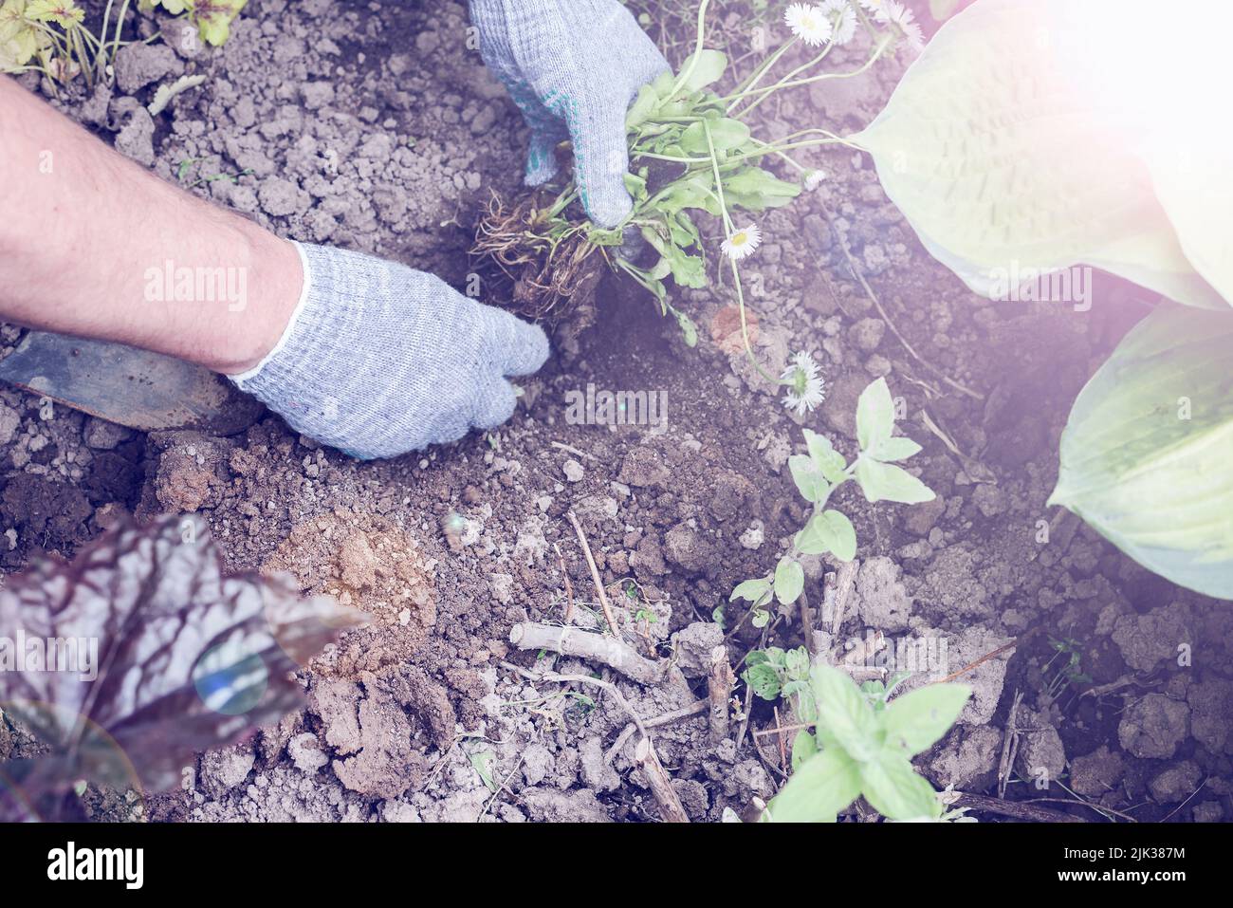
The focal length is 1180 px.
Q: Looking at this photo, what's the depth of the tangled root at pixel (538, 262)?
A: 66 cm
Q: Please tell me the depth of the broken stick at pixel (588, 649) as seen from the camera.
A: 60 cm
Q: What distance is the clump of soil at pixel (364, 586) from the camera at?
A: 59 cm
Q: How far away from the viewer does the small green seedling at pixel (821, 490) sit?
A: 57 cm
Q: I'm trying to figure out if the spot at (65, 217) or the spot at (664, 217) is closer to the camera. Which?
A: the spot at (65, 217)
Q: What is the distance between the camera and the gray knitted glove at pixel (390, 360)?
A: 63 cm
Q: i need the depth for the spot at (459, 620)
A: 61 cm
